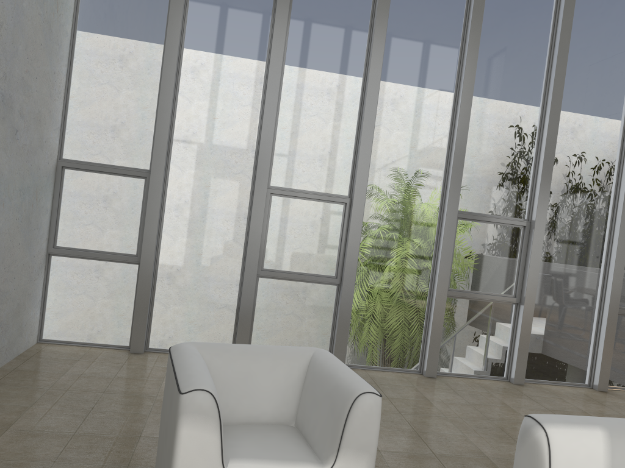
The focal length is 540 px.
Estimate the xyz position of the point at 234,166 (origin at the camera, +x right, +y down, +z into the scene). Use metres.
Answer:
(-0.72, -0.62, 4.95)

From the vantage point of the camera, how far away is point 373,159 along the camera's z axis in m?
5.14

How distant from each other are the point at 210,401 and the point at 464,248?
12.6 feet

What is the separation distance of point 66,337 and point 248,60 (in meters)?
2.97

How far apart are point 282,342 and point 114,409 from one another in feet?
6.25

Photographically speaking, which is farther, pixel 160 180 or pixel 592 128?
pixel 592 128

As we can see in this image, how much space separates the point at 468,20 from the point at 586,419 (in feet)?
13.5

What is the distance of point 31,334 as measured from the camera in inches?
180

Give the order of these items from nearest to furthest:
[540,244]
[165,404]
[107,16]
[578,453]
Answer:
[578,453], [165,404], [107,16], [540,244]

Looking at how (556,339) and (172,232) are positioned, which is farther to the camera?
(556,339)

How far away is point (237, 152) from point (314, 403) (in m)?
3.01

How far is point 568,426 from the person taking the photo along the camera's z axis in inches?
81.2

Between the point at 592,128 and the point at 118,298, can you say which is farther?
the point at 592,128

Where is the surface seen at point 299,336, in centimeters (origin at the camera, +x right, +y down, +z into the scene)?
(-12, 96, 511)

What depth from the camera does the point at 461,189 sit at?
17.3 feet

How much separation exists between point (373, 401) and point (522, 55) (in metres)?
4.36

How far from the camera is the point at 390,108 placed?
5.14 metres

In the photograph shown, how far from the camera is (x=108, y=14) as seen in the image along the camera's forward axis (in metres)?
4.73

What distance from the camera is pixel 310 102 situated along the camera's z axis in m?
5.03

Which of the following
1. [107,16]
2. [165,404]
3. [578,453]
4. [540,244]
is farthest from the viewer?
[540,244]

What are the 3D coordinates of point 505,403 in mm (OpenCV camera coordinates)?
(1656, 1457, 4639)

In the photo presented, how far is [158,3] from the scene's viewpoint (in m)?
4.79

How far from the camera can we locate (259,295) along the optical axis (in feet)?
16.5
